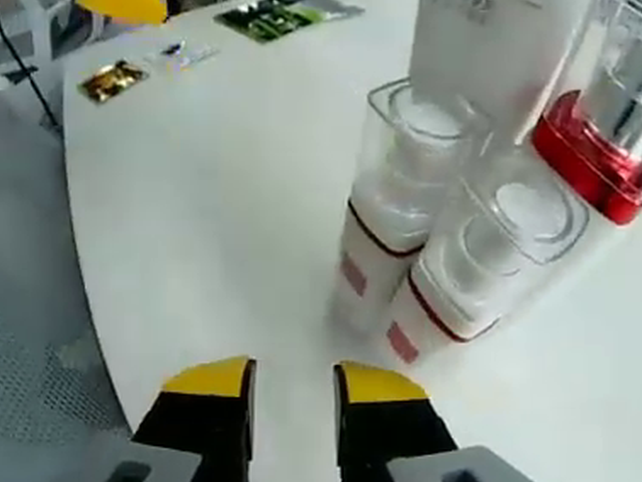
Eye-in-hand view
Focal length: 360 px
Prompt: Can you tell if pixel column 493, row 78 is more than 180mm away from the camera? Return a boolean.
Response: False

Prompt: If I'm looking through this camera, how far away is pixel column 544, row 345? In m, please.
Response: About 0.172m.

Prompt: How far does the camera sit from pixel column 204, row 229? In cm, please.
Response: About 20.2cm.

